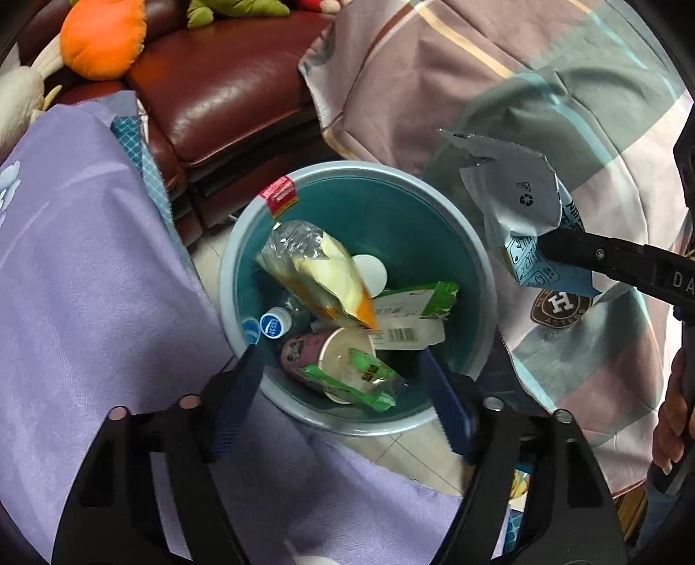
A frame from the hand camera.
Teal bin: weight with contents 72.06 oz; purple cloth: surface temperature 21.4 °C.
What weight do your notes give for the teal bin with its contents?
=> 72.06 oz
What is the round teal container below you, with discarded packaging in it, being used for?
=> Holding trash
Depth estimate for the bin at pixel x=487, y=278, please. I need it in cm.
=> 21.8 centimeters
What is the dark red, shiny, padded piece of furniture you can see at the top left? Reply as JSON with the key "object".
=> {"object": "sofa"}
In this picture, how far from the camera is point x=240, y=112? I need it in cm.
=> 31.9 centimeters
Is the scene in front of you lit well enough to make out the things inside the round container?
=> Yes, the lighting is good enough to see them clearly.
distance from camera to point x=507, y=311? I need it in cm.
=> 24.3 centimeters
